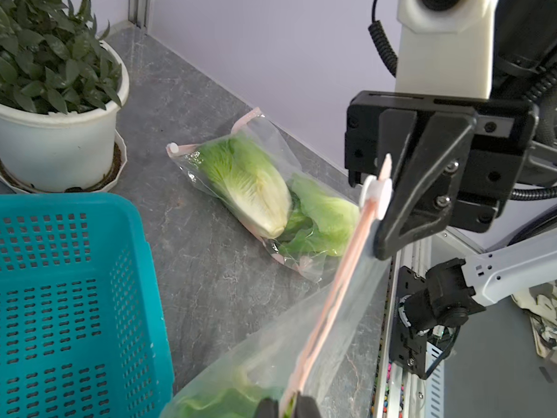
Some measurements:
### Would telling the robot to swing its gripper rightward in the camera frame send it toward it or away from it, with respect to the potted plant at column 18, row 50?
away from it

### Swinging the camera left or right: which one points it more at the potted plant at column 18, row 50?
left

